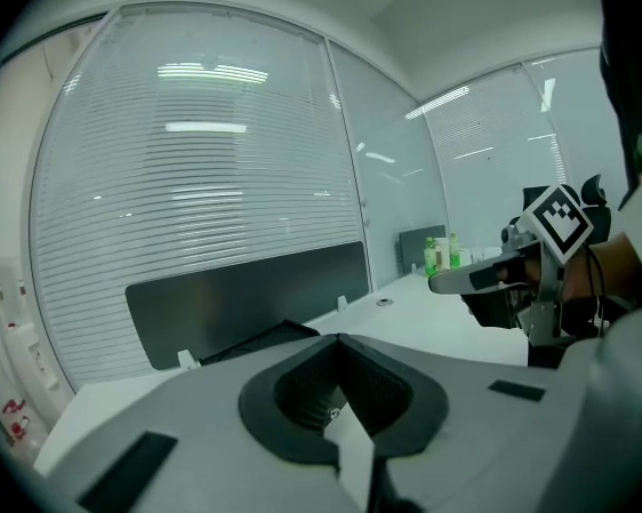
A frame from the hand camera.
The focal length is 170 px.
### In this picture, how far from the camera is the spot at pixel (466, 136)? Round it.
105 cm.

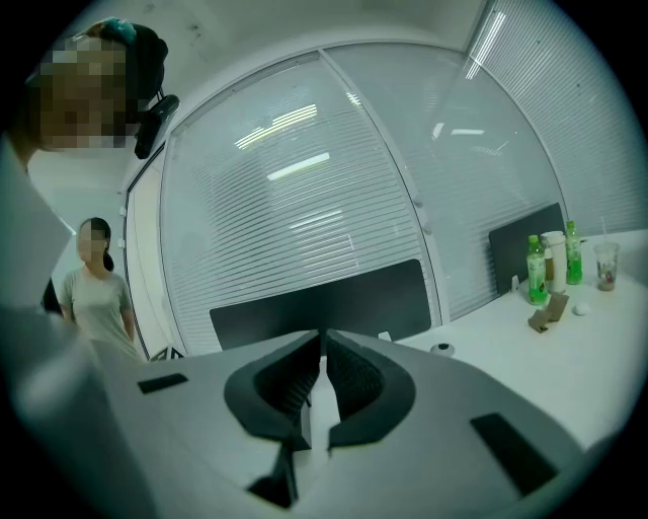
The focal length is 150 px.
### In this picture, how far from the camera is the spot at pixel (305, 284)? Round it.
50 cm.

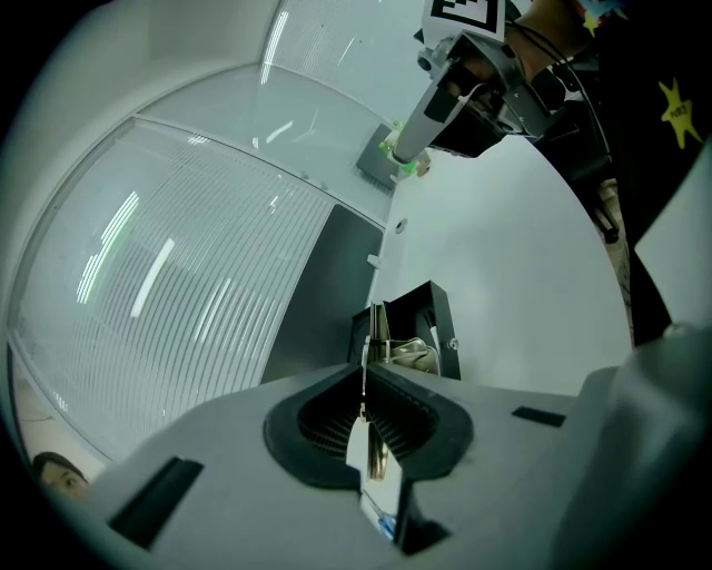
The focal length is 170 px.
### In this picture, how far from the camera is the spot at pixel (480, 177)? Round it.
34 cm.

